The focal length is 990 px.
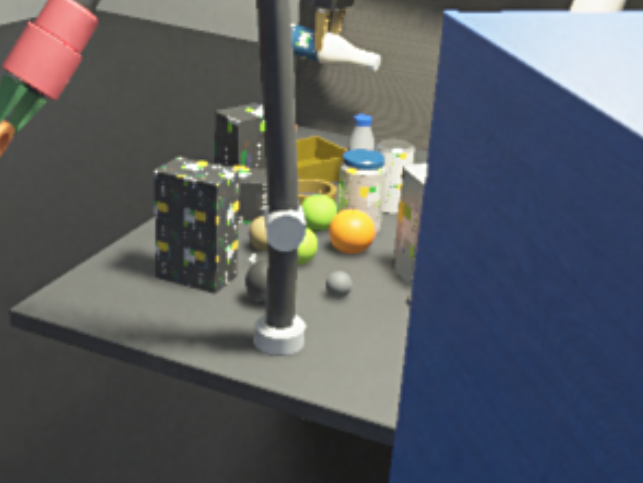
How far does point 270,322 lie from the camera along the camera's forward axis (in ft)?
4.339

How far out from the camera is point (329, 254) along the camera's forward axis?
1624 mm

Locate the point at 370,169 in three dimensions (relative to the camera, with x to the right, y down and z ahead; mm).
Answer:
(80, -119, 1640)

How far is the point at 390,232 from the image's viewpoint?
1.718 metres

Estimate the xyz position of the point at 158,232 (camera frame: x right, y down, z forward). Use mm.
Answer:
(-244, -13, 1474)

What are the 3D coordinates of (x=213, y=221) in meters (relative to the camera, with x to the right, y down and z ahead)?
(-0.157, -0.028, 1.426)

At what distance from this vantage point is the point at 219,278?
1.474 meters

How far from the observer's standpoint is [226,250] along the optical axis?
1.474 m

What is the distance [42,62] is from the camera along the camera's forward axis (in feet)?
3.799

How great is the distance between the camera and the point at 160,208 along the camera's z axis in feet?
4.777

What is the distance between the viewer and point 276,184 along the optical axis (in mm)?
1234

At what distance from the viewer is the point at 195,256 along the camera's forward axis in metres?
1.462
